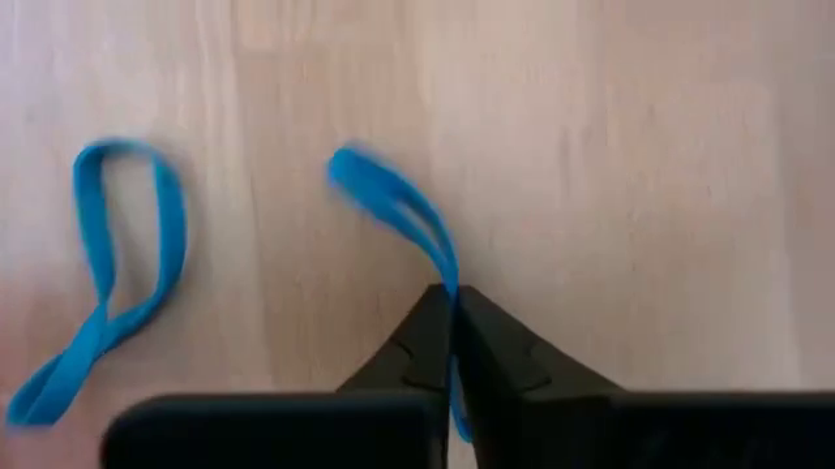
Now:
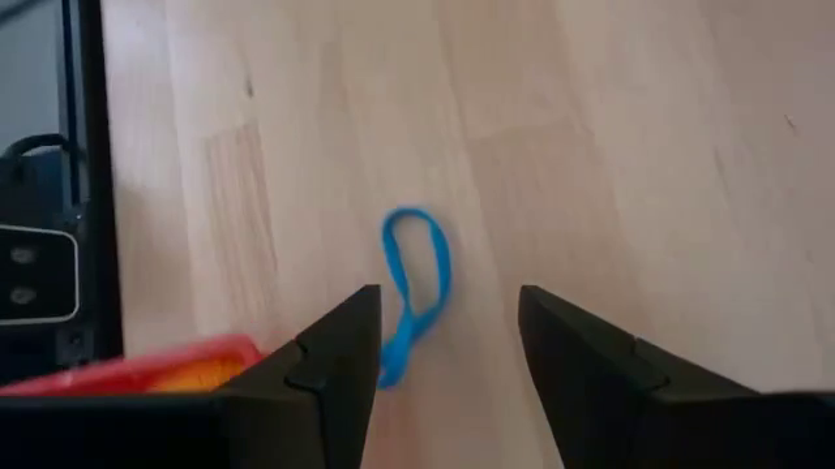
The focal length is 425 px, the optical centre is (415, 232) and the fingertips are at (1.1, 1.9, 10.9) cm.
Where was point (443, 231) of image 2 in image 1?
[179, 180]
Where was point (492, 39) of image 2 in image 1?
out of view
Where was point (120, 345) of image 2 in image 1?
out of view
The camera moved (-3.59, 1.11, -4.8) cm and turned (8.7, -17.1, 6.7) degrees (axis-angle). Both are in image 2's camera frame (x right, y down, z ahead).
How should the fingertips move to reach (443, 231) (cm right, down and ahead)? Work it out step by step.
In image 1: (179, 180)
Lens distortion: small
Corrected for the turn = (179, 180) rotated by (-8.7, 17.1, -6.7) degrees = (325, 265)
Parallax in x = 325 - 443 = -118 px
Pixels from centre = 325 - 415 = -90 px
Depth = (focal length × move right - pixels from centre × move ahead) / parallax = (425 × (-3.59) - (-90) × (-4.8)) / (-118) = (-1525.75 - 432) / (-118) = -1957.75 / (-118) = 16.6 cm
Right of the camera = (x - centre x) × depth / focal length = (443 - 415) × 16.6 / 425 = 1.1 cm
Down from the camera = (y - centre y) × depth / focal length = (231 - 232) × 16.6 / 425 = 0.0 cm
From the fingertips = (right, down, depth) - fingertips = (1.1, 0.0, 16.6) - (1.1, 1.9, 10.9) = (0.0, -1.9, 5.7) cm
If I closed now, would that point be between the fingertips? no
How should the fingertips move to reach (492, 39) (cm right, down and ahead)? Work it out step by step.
In image 1: out of view, so can't triangulate
Depth by eye ≈ 17.1 cm
Right of the camera = (x - centre x) × depth / focal length = (492 - 415) × 17.1 / 425 = 3.1 cm
Down from the camera = (y - centre y) × depth / focal length = (39 - 232) × 17.1 / 425 = -7.8 cm
From the fingertips = (right, down, depth) - fingertips = (3.1, -7.8, 17.1) - (1.1, 1.9, 10.9) = (2.0, -9.7, 6.2) cm
If I closed now, would that point be between the fingertips? no
